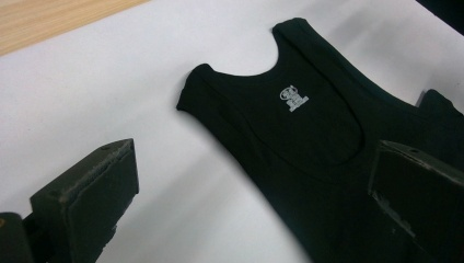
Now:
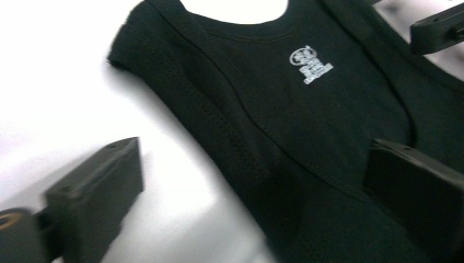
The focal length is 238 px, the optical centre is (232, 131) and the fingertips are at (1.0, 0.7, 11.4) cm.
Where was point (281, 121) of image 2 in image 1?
[275, 136]
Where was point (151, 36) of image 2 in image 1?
[199, 93]
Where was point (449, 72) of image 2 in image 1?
[394, 95]
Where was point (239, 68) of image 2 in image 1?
[248, 106]
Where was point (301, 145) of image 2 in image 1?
[287, 150]
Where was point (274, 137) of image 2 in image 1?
[271, 145]
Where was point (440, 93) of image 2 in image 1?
[386, 111]
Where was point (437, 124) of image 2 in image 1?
[380, 132]
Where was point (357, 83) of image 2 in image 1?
[325, 108]
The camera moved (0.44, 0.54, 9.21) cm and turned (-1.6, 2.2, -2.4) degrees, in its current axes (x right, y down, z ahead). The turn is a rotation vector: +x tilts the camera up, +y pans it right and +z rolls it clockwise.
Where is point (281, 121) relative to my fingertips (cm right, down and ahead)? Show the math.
Match in image 1: (275, 136)
Lens distortion: small
Without the rotation = (275, 136) rotated by (1.6, -2.2, 2.4) degrees = (266, 131)
Disparity in x = 266 - 281 = -15 px
Pixels from centre = 266 - 232 = 34 px
Depth = (focal length * move right - pixels from centre * move ahead) / disparity = (238 * 0.44 - 34 * 9.21) / (-15) = (104.72 - 313.14) / (-15) = -208.42 / (-15) = 13.9 cm
Right of the camera = (x - centre x) * depth / focal length = (281 - 232) * 13.9 / 238 = 2.9 cm
Down from the camera = (y - centre y) * depth / focal length = (121 - 131) * 13.9 / 238 = -0.6 cm
From the fingertips = (right, down, depth) - fingertips = (2.9, -0.6, 13.9) - (1.0, 0.7, 11.4) = (1.9, -1.3, 2.5) cm
Between the fingers? no
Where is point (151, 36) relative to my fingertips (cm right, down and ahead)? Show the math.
Match in image 1: (199, 93)
Lens distortion: small
Without the rotation = (199, 93) rotated by (1.6, -2.2, 2.4) degrees = (191, 84)
Disparity in y = 84 - 36 = 48 px
Pixels from centre = 84 - 131 = -47 px
Depth = (focal length * move down - pixels from centre * move ahead) / disparity = (238 * 0.54 - (-47) * 9.21) / 48 = (128.52 - (-432.87)) / 48 = 561.39 / 48 = 11.7 cm
Right of the camera = (x - centre x) * depth / focal length = (151 - 232) * 11.7 / 238 = -4.0 cm
Down from the camera = (y - centre y) * depth / focal length = (36 - 131) * 11.7 / 238 = -4.7 cm
From the fingertips = (right, down, depth) - fingertips = (-4.0, -4.7, 11.7) - (1.0, 0.7, 11.4) = (-5.0, -5.4, 0.3) cm
Between the fingers? no
